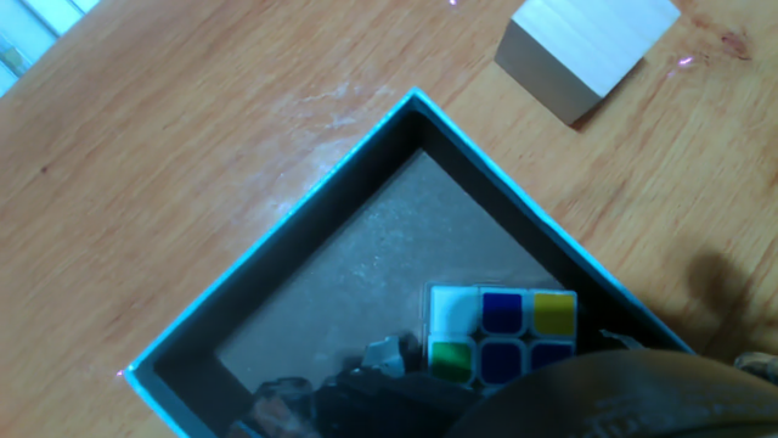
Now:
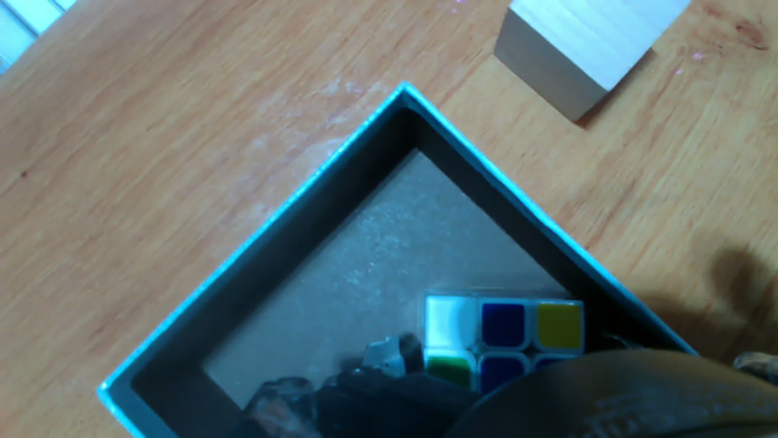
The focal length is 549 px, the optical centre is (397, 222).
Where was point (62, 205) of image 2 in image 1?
[81, 199]
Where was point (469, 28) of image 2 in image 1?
[471, 36]
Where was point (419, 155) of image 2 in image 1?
[423, 154]
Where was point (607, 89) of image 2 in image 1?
[601, 96]
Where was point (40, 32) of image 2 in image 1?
[61, 33]
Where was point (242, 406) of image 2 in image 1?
[252, 394]
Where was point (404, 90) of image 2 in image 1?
[414, 95]
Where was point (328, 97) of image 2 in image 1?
[337, 100]
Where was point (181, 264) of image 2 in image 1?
[196, 257]
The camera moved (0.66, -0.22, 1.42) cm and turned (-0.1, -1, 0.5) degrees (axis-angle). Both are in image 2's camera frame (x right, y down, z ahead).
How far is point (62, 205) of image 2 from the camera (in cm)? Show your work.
Match in image 1: (81, 199)
Lens distortion: small
Corrected for the turn = (81, 199) rotated by (0.1, 1, -0.5) degrees = (93, 201)
Parallax in x = 93 - 62 = 31 px
Pixels from centre = 93 - 397 = -304 px
Depth = (focal length × move right - pixels from centre × move ahead) / parallax = (549 × 0.66 - (-304) × 1.42) / 31 = (362.34 - (-431.68)) / 31 = 794.02 / 31 = 25.6 cm
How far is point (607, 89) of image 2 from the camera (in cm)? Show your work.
Match in image 1: (601, 96)
Lens distortion: small
Corrected for the turn = (601, 96) rotated by (0.1, 1, -0.5) degrees = (611, 92)
Parallax in x = 611 - 607 = 4 px, too small to triangulate
Estimated depth ≈ 20.6 cm
